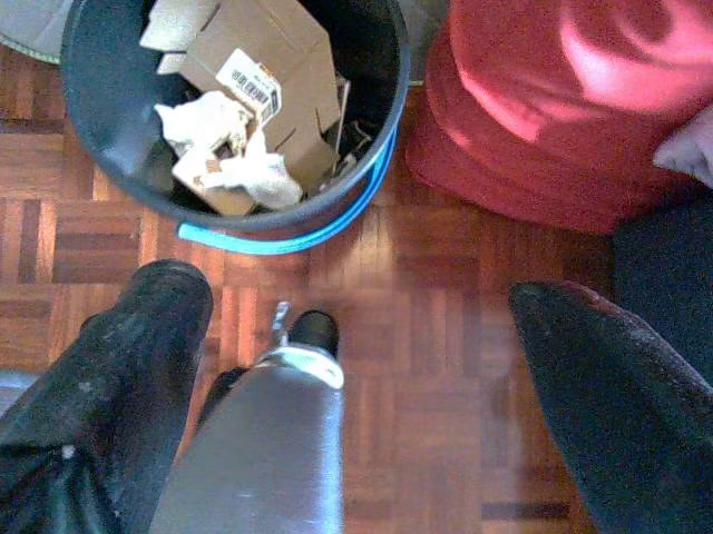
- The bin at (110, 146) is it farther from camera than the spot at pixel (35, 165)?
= Nope
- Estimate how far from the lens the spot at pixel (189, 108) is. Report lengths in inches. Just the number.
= 20.5
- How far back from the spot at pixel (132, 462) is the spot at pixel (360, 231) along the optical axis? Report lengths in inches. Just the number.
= 22.6
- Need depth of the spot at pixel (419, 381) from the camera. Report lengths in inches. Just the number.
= 24.4
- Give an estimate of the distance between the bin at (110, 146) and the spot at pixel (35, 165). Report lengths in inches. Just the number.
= 14.0
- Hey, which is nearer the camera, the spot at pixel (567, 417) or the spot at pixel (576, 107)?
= spot at pixel (567, 417)
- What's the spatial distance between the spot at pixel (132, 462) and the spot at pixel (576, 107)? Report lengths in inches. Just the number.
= 13.9
